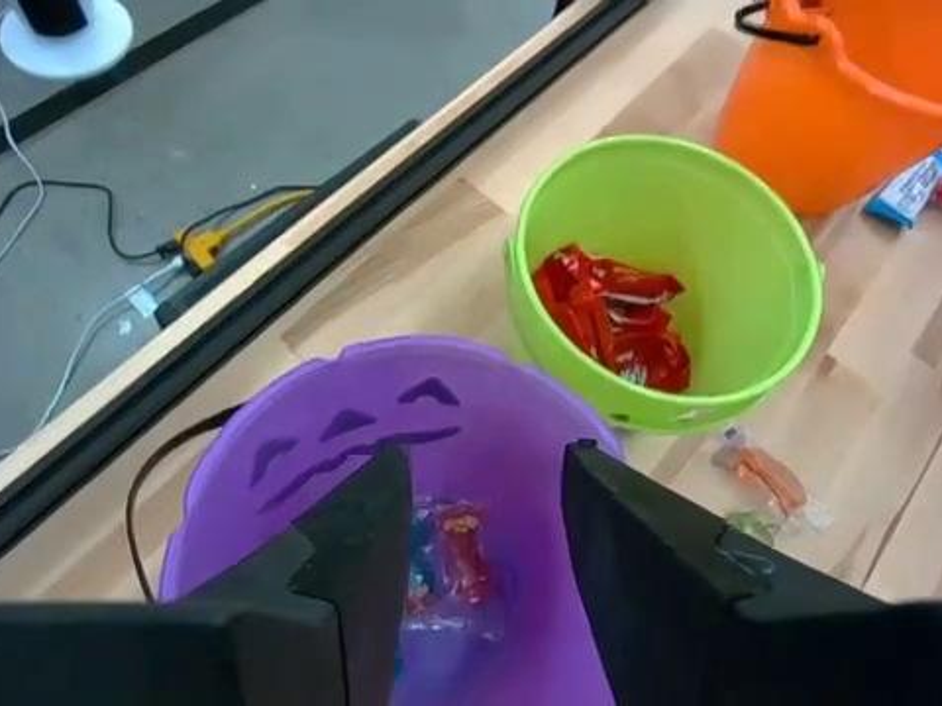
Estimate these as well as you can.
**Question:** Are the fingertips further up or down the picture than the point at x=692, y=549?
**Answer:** In the picture, the fingertips appear further up.

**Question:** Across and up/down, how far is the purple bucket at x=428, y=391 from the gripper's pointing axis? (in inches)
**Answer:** Move 0.5 inches left and 2.1 inches down.

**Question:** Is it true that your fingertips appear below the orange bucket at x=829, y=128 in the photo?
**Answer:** Yes.

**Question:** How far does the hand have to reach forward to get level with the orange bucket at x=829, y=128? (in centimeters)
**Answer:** Still 29.6 centimeters.

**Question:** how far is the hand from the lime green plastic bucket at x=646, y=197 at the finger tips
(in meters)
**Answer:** 0.288 meters in a straight line.

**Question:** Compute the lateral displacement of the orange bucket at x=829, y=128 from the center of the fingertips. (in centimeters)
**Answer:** 22.1 centimeters right, roughly.

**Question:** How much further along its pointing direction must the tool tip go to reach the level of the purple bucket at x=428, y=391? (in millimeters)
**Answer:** About 162 millimeters along the axis.

